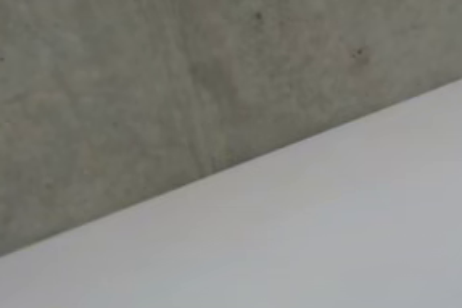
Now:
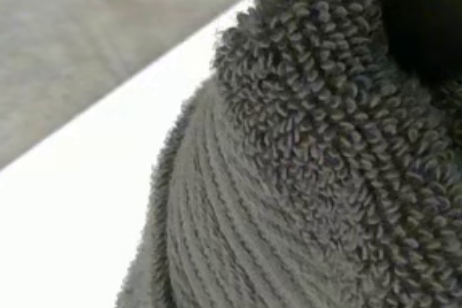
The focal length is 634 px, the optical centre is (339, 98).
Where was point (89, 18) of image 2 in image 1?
[194, 108]
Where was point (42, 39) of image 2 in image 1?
[146, 117]
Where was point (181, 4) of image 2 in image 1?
[282, 114]
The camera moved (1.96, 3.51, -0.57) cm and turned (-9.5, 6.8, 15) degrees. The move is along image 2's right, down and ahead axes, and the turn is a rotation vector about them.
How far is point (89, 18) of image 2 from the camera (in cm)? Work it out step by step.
Match in image 1: (194, 108)
Lens distortion: small
Without the rotation = (194, 108) rotated by (9.5, -6.8, -15) degrees = (106, 51)
Parallax in y = 51 - 18 = 33 px
Pixels from centre = 51 - 98 = -47 px
Depth = (focal length * move down - pixels from centre * move ahead) / parallax = (634 * 3.51 - (-47) * (-0.57)) / 33 = (2225.34 - 26.79) / 33 = 2198.55 / 33 = 66.6 cm
